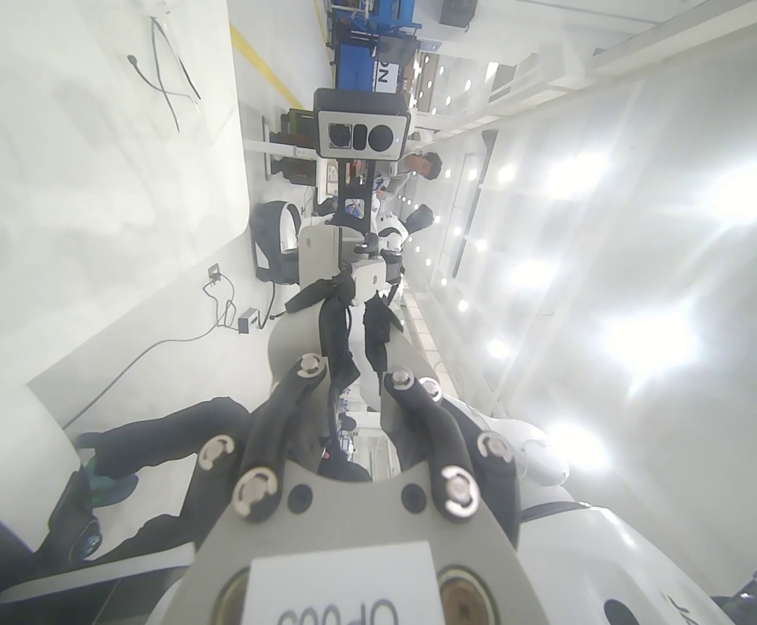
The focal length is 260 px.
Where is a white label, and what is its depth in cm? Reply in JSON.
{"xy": [387, 585], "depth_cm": 4.4}
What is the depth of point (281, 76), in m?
2.493
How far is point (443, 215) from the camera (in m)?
6.645
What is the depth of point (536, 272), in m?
4.688
